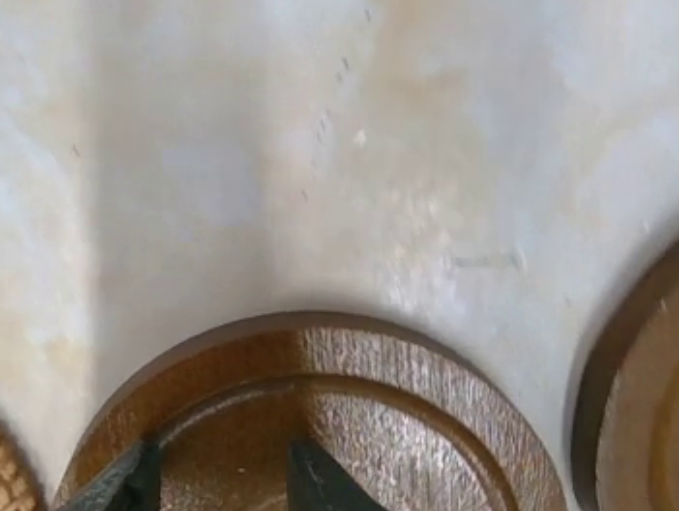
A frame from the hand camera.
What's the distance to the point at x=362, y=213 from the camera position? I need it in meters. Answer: I'd estimate 0.149m.
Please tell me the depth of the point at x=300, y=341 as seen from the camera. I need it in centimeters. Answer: Roughly 14.4cm from the viewpoint.
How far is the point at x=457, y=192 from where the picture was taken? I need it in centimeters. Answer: I'd estimate 15.1cm.
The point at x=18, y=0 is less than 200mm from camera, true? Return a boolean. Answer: True
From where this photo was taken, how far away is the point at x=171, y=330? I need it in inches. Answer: The point at x=171, y=330 sits about 5.8in away.
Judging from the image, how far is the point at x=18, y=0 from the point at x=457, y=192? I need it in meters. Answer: That's roughly 0.087m.
